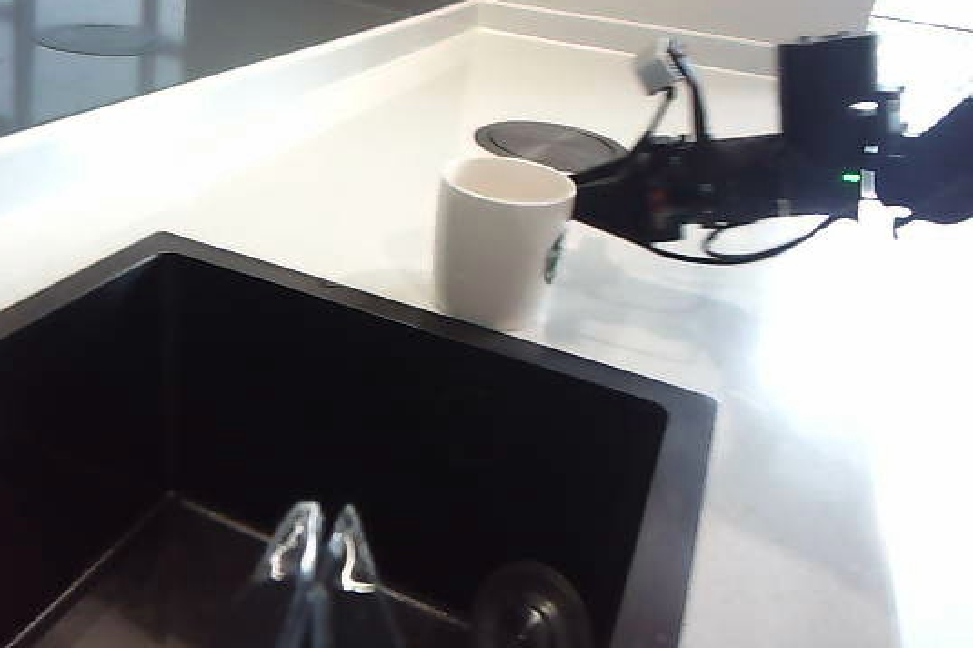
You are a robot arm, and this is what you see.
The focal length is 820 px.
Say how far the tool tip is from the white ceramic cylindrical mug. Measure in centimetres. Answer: 41 centimetres
